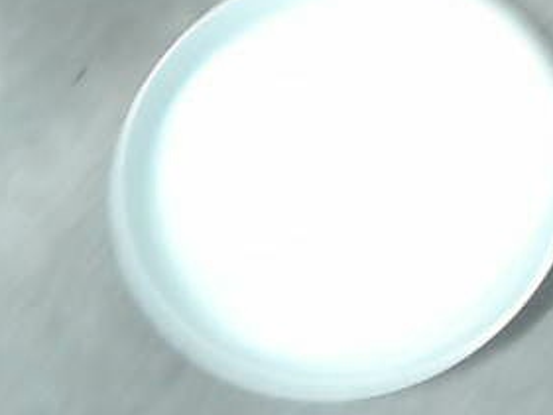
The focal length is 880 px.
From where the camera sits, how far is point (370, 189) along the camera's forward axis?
14.09 inches

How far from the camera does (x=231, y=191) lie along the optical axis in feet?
1.226

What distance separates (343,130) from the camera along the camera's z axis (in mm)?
369

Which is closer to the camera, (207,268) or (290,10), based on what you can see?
(207,268)

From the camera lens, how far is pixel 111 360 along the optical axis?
36.8 cm

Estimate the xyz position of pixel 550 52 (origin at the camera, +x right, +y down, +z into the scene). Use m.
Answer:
(0.111, -0.063, 0.360)

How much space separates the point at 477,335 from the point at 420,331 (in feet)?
0.077

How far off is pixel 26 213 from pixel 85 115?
0.172 ft

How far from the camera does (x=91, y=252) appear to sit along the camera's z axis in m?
0.387

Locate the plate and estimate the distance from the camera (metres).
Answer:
[347,174], 0.363 metres

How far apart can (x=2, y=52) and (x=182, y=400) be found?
0.200 metres

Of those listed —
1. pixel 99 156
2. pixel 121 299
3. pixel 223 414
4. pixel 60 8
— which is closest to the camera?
pixel 223 414

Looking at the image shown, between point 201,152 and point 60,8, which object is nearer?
point 201,152

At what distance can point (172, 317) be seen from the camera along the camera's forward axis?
1.144ft

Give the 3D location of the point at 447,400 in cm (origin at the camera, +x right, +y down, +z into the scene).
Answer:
(6.1, 6.9, 32.8)

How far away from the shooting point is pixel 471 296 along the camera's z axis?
33.2cm

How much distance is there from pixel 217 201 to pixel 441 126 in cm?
9.8

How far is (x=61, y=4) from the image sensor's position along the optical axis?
0.437 meters
